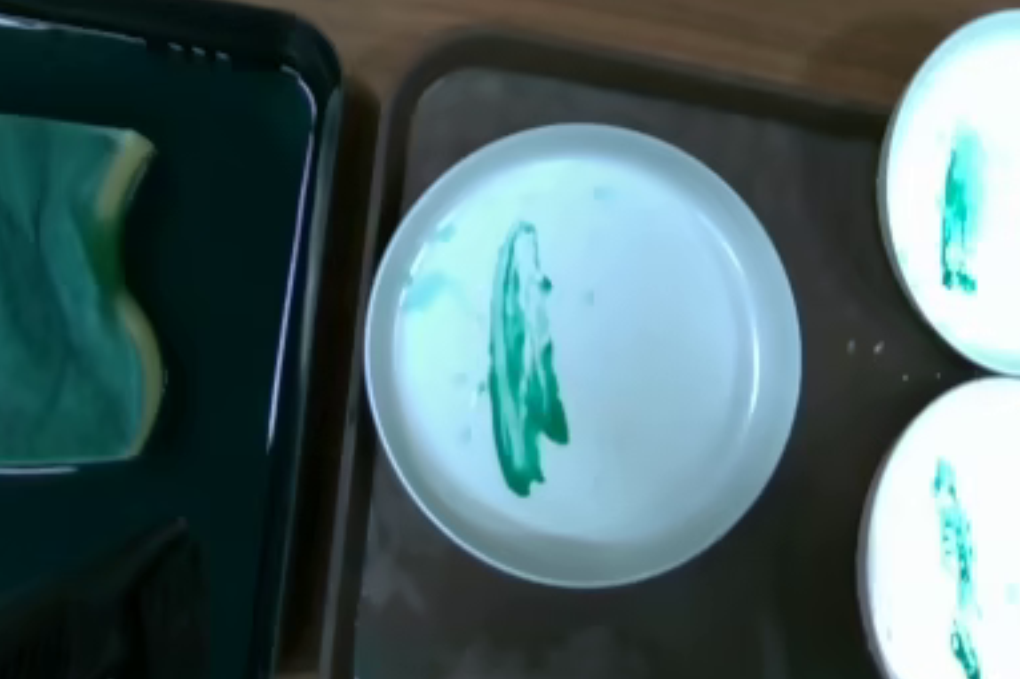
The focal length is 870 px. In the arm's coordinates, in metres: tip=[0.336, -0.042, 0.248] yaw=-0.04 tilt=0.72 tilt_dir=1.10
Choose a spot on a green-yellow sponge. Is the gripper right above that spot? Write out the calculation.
Green-yellow sponge: pixel (6, 185)
Going straight down, the gripper lands at: (403, 458)
Error right in the picture: about -0.132 m
Error up in the picture: about 0.086 m
Picture right, in the arm's axes = (cos(yaw), sin(yaw)) = (cos(-0.04), sin(-0.04)) = (0.999, -0.040)
Picture up, in the arm's axes = (-sin(yaw), cos(yaw)) = (0.040, 0.999)
Move = error right * picture right + error up * picture up = -0.132 * (0.999, -0.040) + 0.086 * (0.040, 0.999) = (-0.128, 0.091) m
New position = tip + move = (0.336, -0.042) + (-0.128, 0.091) = (0.208, 0.049) m
Distance to move = sqrt((-0.128)^2 + 0.091^2) = 0.157 m
Lined up (within 0.02 m)? 0.157 >= 0.02, so no
